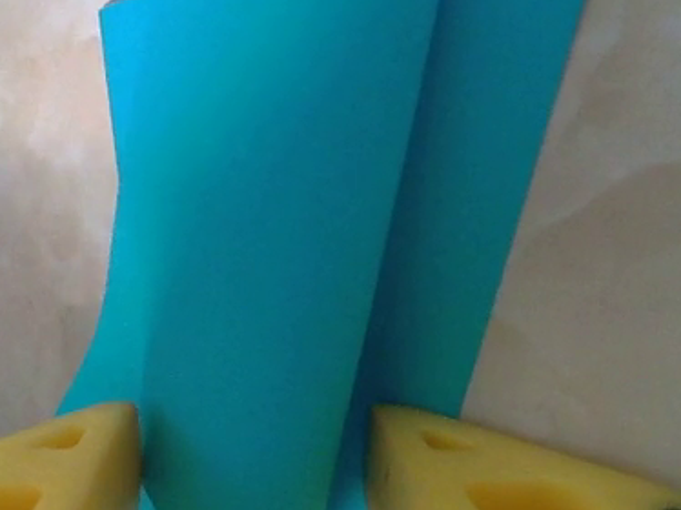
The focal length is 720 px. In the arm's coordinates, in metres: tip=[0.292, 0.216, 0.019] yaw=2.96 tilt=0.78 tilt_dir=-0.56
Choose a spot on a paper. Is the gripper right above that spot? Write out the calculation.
Paper: pixel (310, 88)
Spot straight below the gripper: (260, 438)
Gap right in the image ~ 0.010 m
Gap up in the image ~ 0.046 m
Image right, in the arm's axes = (cos(yaw), sin(yaw)) = (cos(2.96), sin(2.96)) = (-0.984, 0.181)
Image up, in the arm's axes = (-sin(yaw), cos(yaw)) = (-0.181, -0.984)
Move = gap right * image right + gap up * image up = 0.010 * (-0.984, 0.181) + 0.046 * (-0.181, -0.984) = (-0.018, -0.043) m
Goal = tip + move = (0.292, 0.216) + (-0.018, -0.043) = (0.274, 0.173) m
Distance to move = sqrt((-0.018)**2 + (-0.043)**2) = 0.047 m
Lined up (within 0.02 m)? 0.047 >= 0.02, so no
